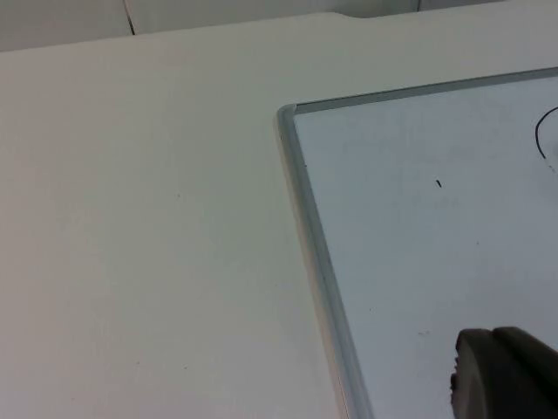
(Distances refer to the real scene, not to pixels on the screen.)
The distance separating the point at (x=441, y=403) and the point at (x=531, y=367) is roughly 30.7 centimeters.
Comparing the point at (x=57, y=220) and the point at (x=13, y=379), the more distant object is the point at (x=57, y=220).
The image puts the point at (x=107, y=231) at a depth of 49.4 centimeters.
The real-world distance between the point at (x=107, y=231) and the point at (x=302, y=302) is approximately 19.4 centimeters.
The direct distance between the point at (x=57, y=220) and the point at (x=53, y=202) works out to 2.4 centimeters.
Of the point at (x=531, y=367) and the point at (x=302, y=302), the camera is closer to the point at (x=531, y=367).
